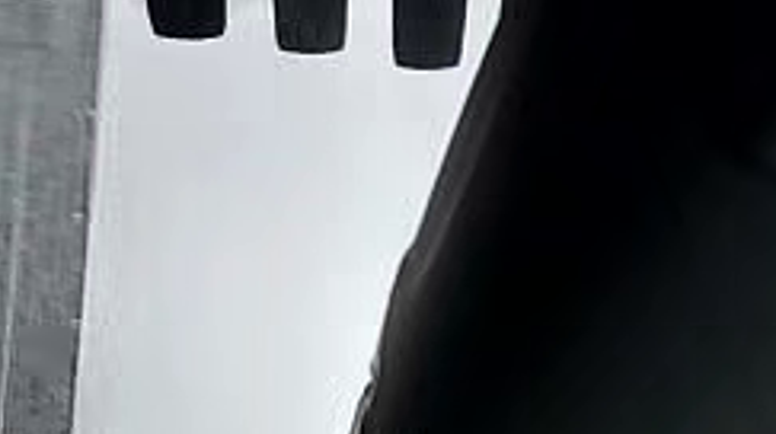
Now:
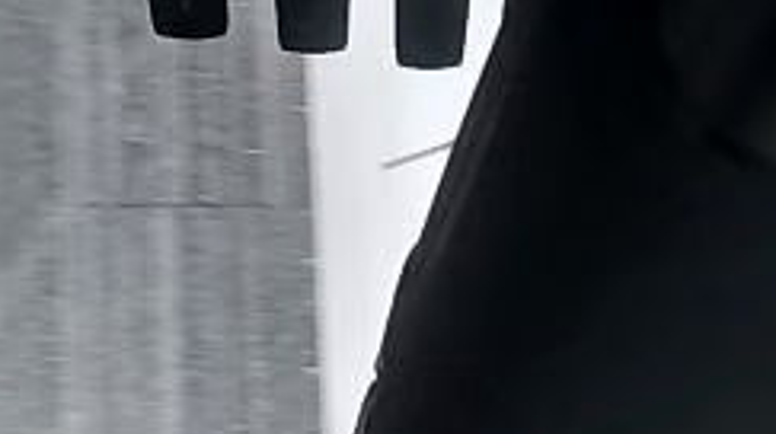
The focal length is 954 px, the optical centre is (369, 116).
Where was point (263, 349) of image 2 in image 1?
[27, 191]
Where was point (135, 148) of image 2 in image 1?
out of view
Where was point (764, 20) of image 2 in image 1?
on the gripper
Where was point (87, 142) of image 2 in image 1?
out of view
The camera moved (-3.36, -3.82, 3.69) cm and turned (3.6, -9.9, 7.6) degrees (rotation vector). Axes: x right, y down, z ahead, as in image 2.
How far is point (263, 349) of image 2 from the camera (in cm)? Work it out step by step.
Match in image 1: (27, 191)
Lens distortion: small
Without the rotation = (27, 191) rotated by (-3.6, 9.9, -7.6) degrees = (218, 279)
Disparity in y = 279 - 349 = -70 px
Pixels from centre = 279 - 116 = 163 px
Depth = (focal length · move down - pixels from centre · move ahead) / disparity = (954 · (-3.82) - 163 · 3.69) / (-70) = (-3644.28 - 601.47) / (-70) = -4245.75 / (-70) = 60.7 cm
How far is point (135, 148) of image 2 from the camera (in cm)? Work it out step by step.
Match in image 1: out of view, so can't triangulate
Depth ≈ 59.5 cm
